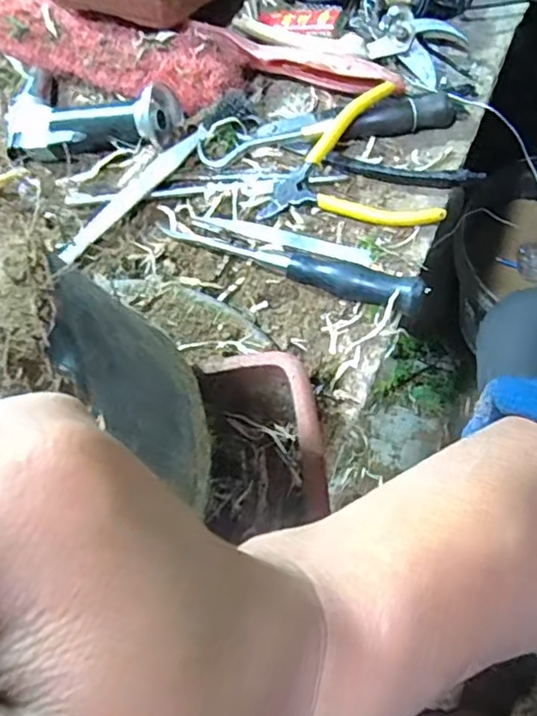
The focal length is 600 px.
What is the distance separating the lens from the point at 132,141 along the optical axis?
0.42m

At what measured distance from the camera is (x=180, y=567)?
11.6 centimetres

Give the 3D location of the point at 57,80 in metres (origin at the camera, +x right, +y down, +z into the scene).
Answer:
(-0.161, -0.220, 0.479)

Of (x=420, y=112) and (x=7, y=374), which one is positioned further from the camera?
(x=420, y=112)

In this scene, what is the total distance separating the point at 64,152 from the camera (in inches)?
17.29

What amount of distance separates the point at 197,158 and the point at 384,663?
13.72 inches

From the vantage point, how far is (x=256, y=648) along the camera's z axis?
0.13 meters

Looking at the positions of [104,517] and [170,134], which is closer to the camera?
[104,517]

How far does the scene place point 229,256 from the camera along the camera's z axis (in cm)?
39.0

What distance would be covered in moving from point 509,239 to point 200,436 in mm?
780

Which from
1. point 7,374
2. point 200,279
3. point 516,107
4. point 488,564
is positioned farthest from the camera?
point 516,107

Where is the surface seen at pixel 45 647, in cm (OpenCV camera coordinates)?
(-3.0, 4.0, 10.0)

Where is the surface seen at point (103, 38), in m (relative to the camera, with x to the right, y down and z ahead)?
(-0.122, -0.242, 0.452)

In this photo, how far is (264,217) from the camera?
396mm

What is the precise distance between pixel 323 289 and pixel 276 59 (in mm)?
193

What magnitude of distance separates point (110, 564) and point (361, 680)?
71 millimetres

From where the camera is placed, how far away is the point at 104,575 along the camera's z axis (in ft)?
0.34

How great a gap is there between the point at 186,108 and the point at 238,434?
0.830 ft

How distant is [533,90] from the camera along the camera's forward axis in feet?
3.23

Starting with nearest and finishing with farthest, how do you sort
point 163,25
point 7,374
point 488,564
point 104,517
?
point 104,517 < point 488,564 < point 7,374 < point 163,25

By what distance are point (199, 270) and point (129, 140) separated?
0.11m

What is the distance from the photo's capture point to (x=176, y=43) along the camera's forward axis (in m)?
0.43

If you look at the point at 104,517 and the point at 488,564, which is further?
the point at 488,564
